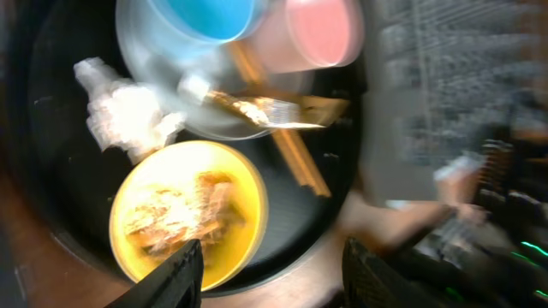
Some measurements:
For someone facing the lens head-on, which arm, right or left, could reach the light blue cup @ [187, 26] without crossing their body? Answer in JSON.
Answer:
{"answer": "right"}
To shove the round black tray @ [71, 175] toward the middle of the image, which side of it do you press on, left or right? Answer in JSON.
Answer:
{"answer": "left"}
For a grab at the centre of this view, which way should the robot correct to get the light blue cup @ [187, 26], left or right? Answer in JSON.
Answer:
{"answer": "left"}
